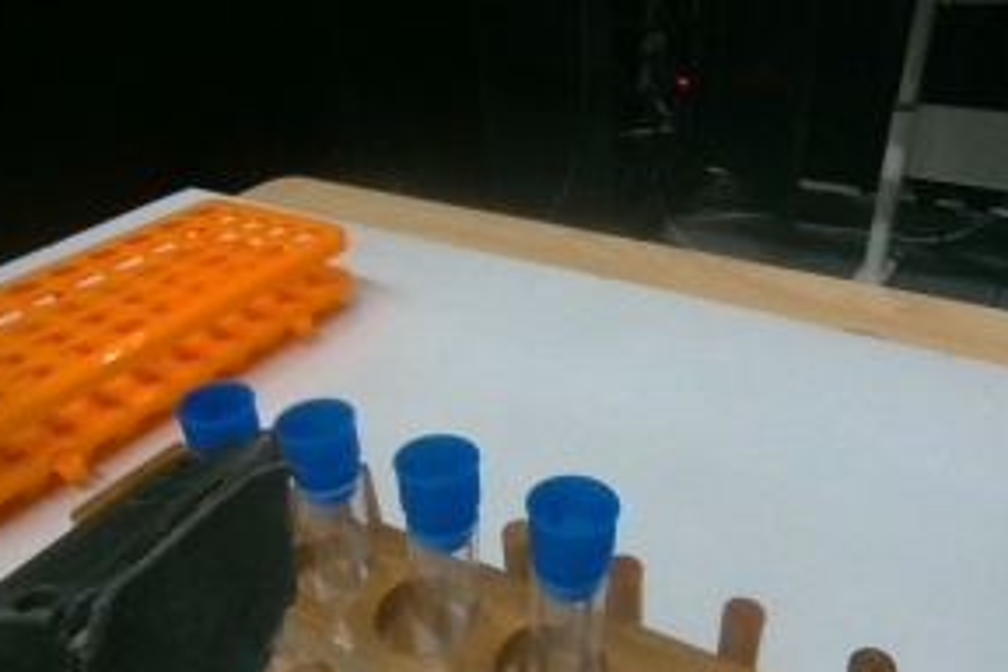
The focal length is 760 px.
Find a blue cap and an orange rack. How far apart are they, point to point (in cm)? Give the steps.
Blue cap: at (568, 502), depth ≈ 13.9 cm
Orange rack: at (68, 351), depth ≈ 34.1 cm
Difference in the image plane ≈ 23.2 cm
Depth difference = 34.1 - 13.9 = 20.2 cm
Distance = √(difference in the image plane² + depth difference²) = √(23.2² + 20.2²) = 30.8 cm
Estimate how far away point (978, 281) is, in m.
1.710
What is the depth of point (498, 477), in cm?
32.8
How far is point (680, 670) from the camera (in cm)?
15.0
